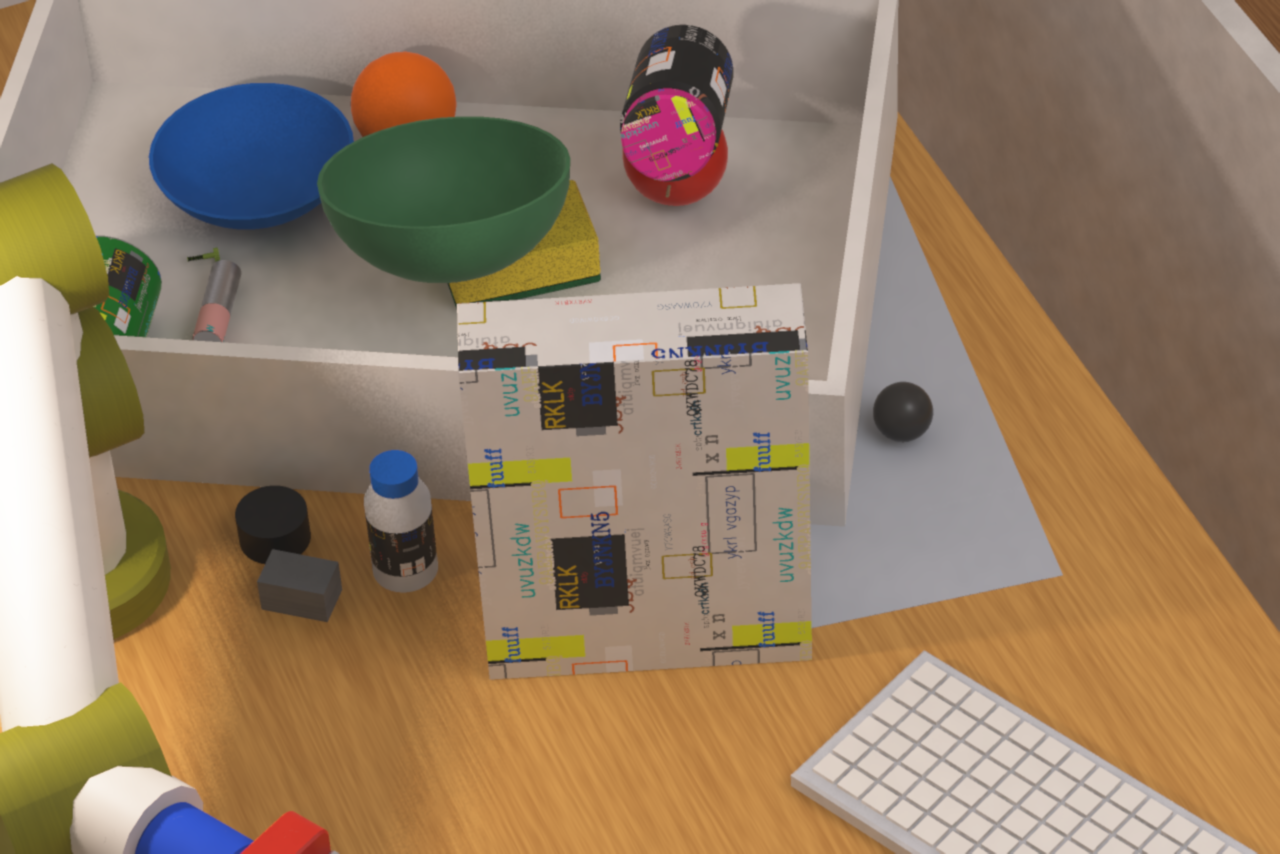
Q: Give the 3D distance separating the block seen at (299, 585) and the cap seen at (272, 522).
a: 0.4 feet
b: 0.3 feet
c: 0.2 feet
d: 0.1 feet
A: c: 0.2 feet
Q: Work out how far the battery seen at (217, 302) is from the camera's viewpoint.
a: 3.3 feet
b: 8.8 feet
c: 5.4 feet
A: b: 8.8 feet
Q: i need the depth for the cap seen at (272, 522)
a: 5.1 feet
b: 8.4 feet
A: b: 8.4 feet
